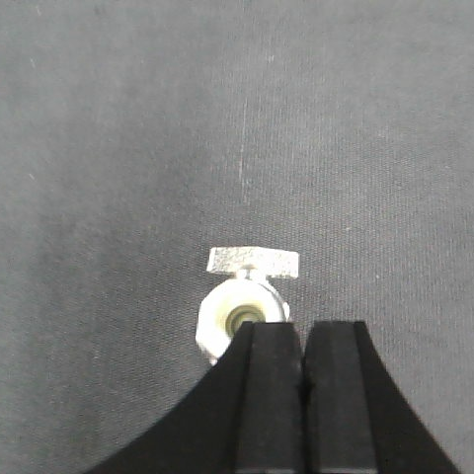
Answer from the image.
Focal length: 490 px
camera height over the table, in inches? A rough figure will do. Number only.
12
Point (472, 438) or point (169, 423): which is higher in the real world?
point (169, 423)
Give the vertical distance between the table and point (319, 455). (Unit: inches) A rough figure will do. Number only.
9
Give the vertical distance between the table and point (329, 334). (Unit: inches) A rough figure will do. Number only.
8
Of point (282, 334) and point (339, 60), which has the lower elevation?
point (339, 60)
